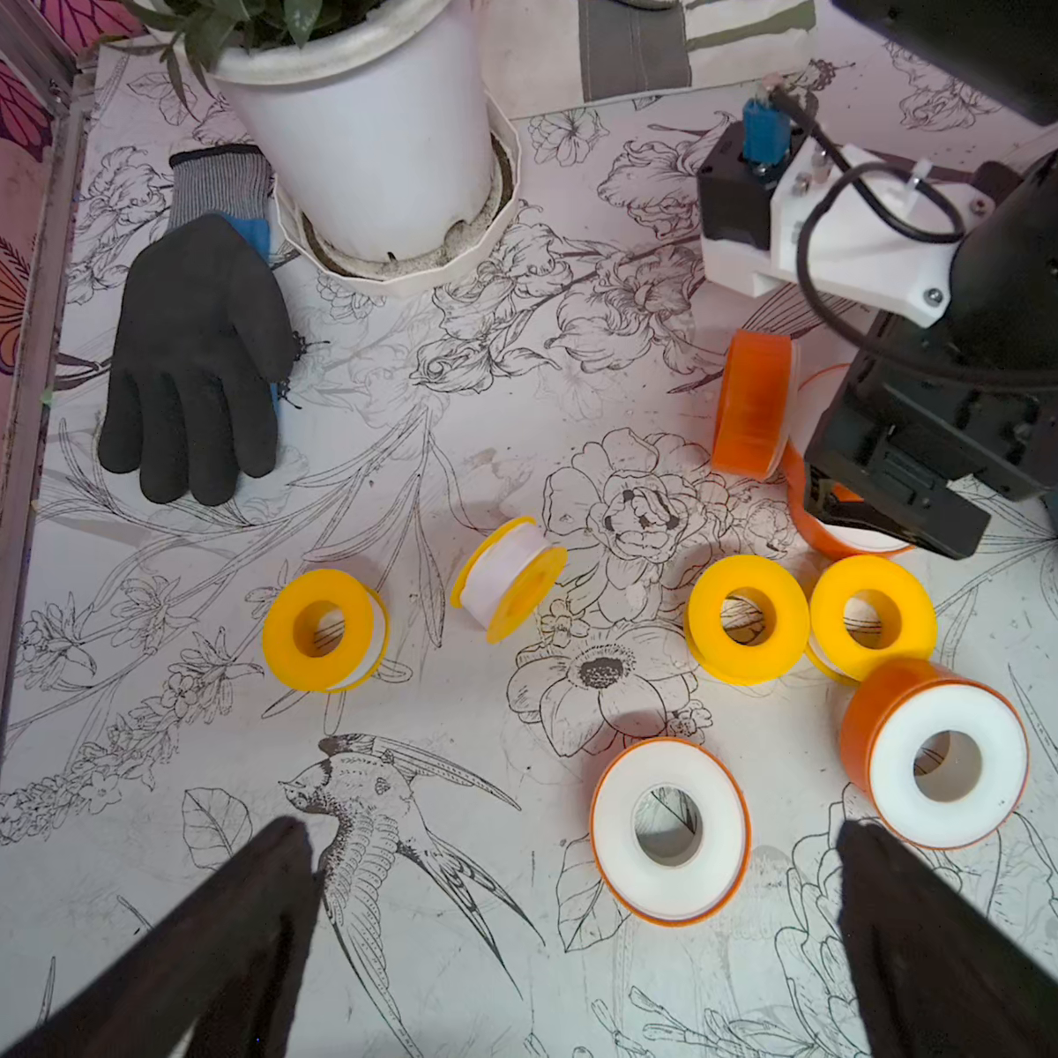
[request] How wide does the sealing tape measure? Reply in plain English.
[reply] Around 0.060 metres across.
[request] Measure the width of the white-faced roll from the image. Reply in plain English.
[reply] It measures about 0.072 metres.
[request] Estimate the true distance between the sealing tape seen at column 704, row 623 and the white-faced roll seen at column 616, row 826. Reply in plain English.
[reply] I get 0.097 metres.
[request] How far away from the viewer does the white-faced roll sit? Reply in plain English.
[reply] Approximately 0.270 metres.
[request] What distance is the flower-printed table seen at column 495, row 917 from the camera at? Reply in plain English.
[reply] 0.282 metres.
